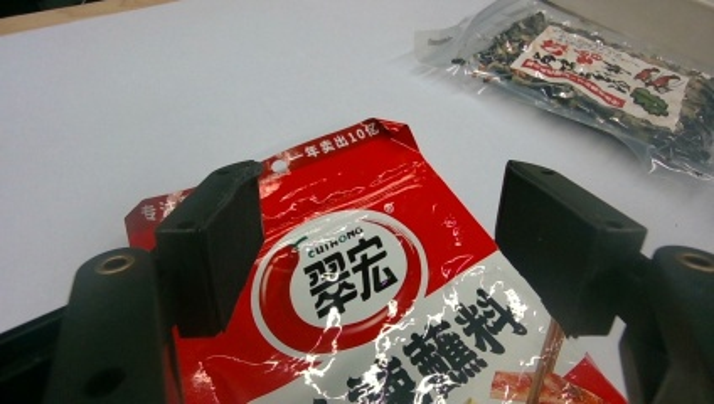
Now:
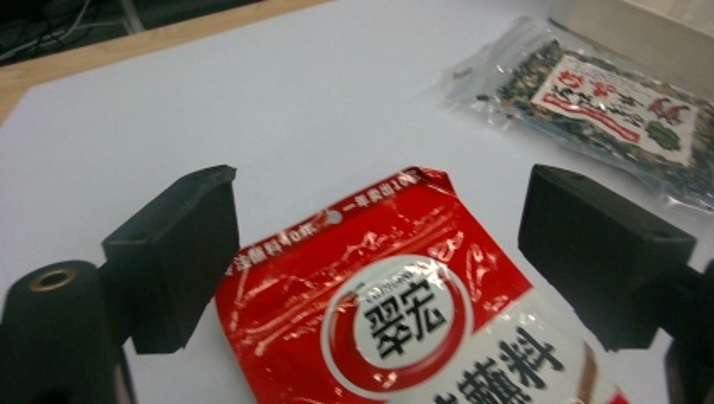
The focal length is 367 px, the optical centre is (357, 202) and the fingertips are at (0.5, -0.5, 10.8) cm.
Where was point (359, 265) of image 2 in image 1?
[303, 218]
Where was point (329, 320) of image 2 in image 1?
[261, 274]
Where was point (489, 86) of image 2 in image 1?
[466, 51]
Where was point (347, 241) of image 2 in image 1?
[292, 192]
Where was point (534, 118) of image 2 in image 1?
[512, 82]
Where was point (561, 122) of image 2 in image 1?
[541, 85]
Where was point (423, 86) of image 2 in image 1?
[397, 53]
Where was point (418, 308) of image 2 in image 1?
[366, 266]
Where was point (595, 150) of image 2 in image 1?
[577, 114]
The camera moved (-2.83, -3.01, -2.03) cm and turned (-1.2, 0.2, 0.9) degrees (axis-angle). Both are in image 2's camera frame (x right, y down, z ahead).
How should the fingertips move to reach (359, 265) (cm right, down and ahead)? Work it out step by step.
Match in image 1: (303, 218)
Lens distortion: small
Without the rotation = (303, 218) rotated by (1.2, -0.2, -0.9) degrees = (302, 211)
Disparity in x = 302 − 359 = -57 px
Pixels from centre = 302 − 357 = -55 px
Depth = (focal length × move right − pixels from centre × move ahead) ÷ disparity = (367 × (-2.83) − (-55) × (-2.03)) ÷ (-57) = (-1038.61 − 111.65) ÷ (-57) = -1150.26 ÷ (-57) = 20.2 cm
Right of the camera = (x − centre x) × depth ÷ focal length = (359 − 357) × 20.2 ÷ 367 = 0.1 cm
Down from the camera = (y − centre y) × depth ÷ focal length = (265 − 202) × 20.2 ÷ 367 = 3.5 cm
Offset = (right, down, depth) − fingertips = (0.1, 3.5, 20.2) − (0.5, -0.5, 10.8) = (-0.4, 4.0, 9.4) cm
Would the fingertips close on that exact spot? no
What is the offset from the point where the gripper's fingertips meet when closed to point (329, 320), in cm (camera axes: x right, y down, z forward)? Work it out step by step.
Match in image 1: (261, 274)
Lens distortion: small
Without the rotation = (261, 274) rotated by (1.2, -0.2, -0.9) degrees = (261, 268)
Disparity in x = 261 − 329 = -68 px
Pixels from centre = 261 − 357 = -96 px
Depth = (focal length × move right − pixels from centre × move ahead) ÷ disparity = (367 × (-2.83) − (-96) × (-2.03)) ÷ (-68) = (-1038.61 − 194.88) ÷ (-68) = -1233.49 ÷ (-68) = 18.1 cm
Right of the camera = (x − centre x) × depth ÷ focal length = (329 − 357) × 18.1 ÷ 367 = -1.4 cm
Down from the camera = (y − centre y) × depth ÷ focal length = (320 − 202) × 18.1 ÷ 367 = 5.8 cm
Offset = (right, down, depth) − fingertips = (-1.4, 5.8, 18.1) − (0.5, -0.5, 10.8) = (-1.9, 6.3, 7.3) cm
Would the fingertips close on that exact spot? no
